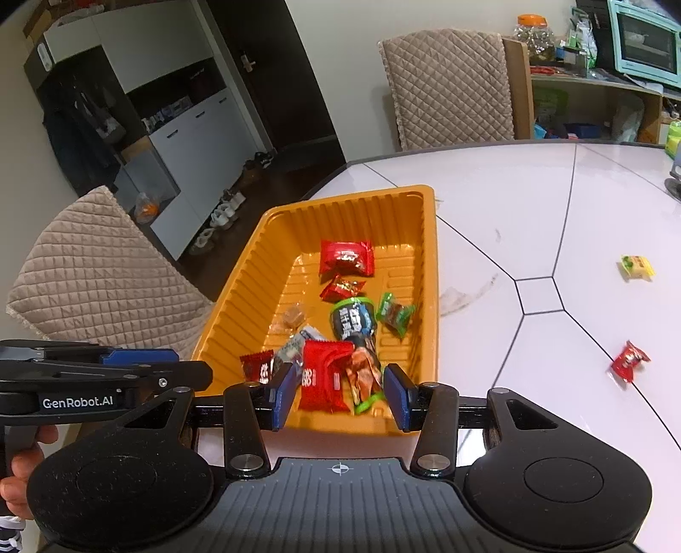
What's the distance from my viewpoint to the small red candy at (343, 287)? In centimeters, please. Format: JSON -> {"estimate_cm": 33.6}
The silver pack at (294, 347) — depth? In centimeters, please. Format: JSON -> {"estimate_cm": 29.7}
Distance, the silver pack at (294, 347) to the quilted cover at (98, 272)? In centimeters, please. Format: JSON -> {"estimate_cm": 70.2}
